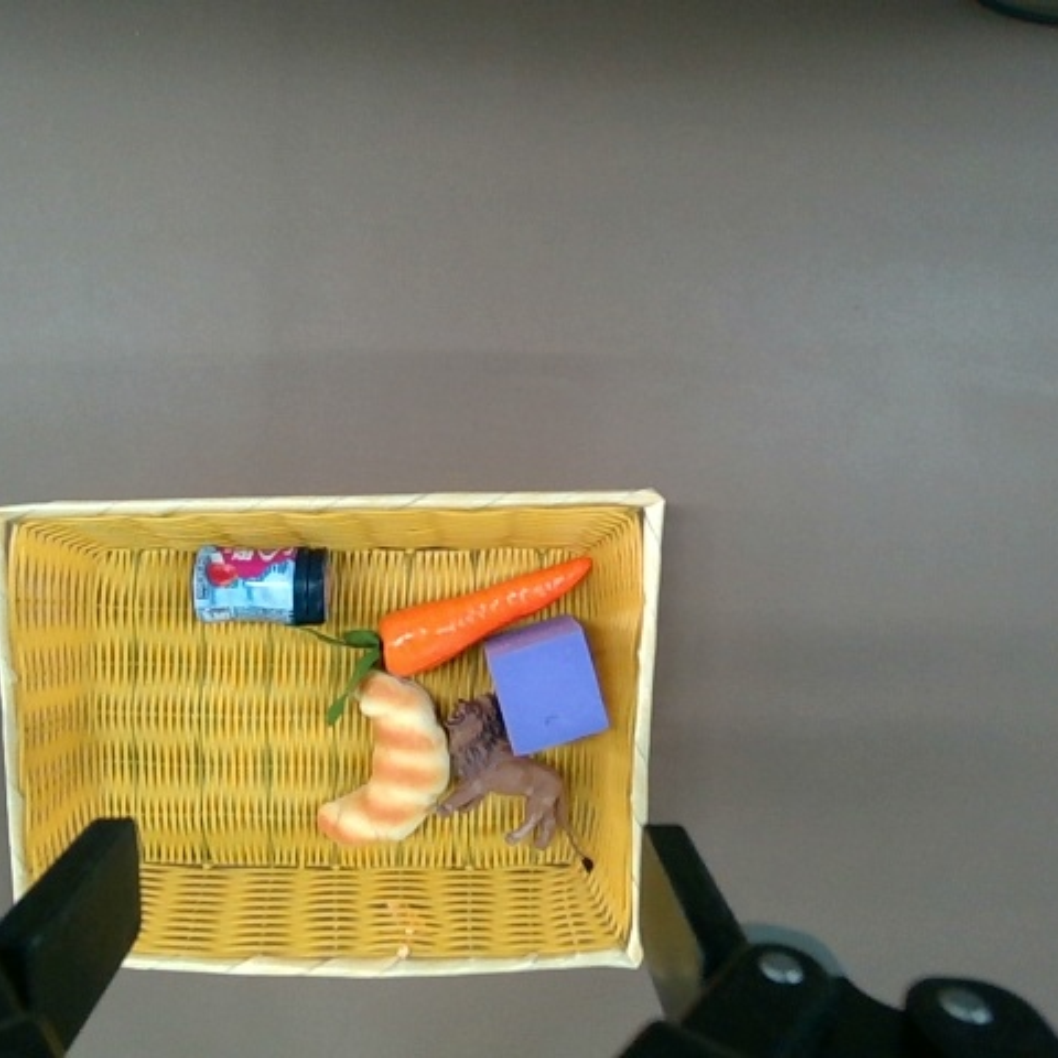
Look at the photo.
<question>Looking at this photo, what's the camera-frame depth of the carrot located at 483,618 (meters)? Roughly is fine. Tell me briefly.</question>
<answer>The carrot located at 483,618 sits 0.53 meters from the camera.</answer>
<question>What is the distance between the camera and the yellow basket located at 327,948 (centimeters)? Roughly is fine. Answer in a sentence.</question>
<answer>In this image, the depth of the yellow basket located at 327,948 is roughly 52 centimeters.</answer>
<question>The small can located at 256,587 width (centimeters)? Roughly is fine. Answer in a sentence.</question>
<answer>For the small can located at 256,587, the width is 4 centimeters.</answer>
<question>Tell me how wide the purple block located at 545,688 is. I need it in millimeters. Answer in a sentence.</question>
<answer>Edge to edge, the purple block located at 545,688 spans 60 millimeters.</answer>
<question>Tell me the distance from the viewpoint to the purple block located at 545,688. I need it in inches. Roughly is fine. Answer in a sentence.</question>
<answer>The estimated depth of the purple block located at 545,688 from the camera is 20 inches.</answer>
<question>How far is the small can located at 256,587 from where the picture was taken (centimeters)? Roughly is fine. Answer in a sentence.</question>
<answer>In camera coordinates, the small can located at 256,587 has a depth of 51 centimeters.</answer>
